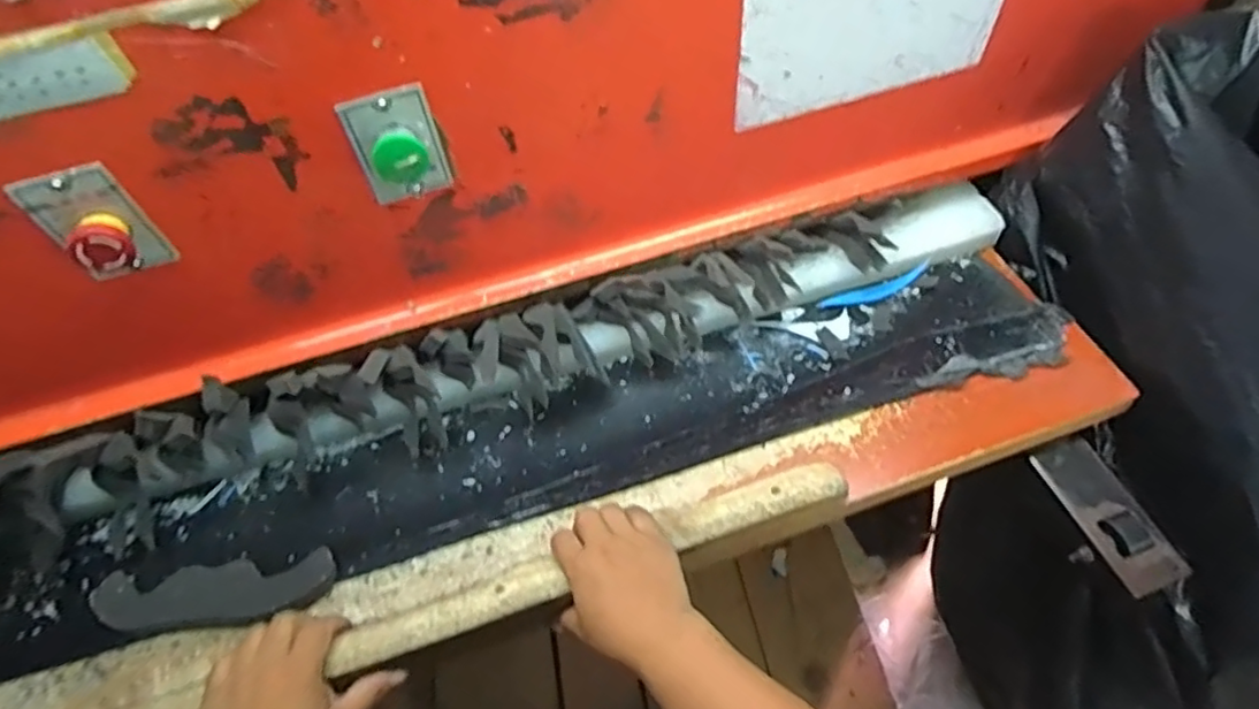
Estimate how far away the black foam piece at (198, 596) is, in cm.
57.3
